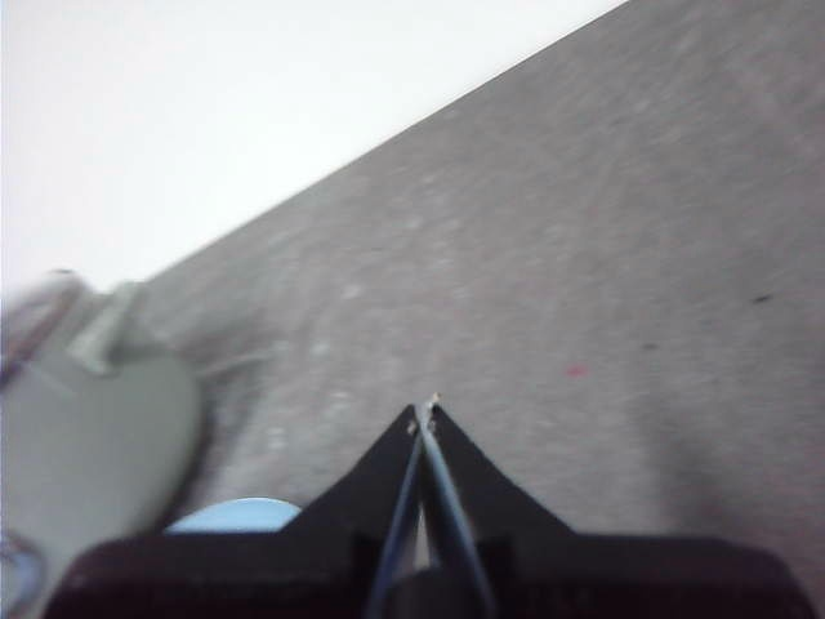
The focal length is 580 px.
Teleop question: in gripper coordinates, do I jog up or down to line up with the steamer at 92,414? down
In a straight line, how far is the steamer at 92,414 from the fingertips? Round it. 0.28 m
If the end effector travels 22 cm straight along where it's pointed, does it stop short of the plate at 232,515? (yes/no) no
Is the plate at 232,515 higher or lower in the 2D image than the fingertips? lower
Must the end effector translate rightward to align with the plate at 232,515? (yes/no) no
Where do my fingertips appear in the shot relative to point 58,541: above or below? above
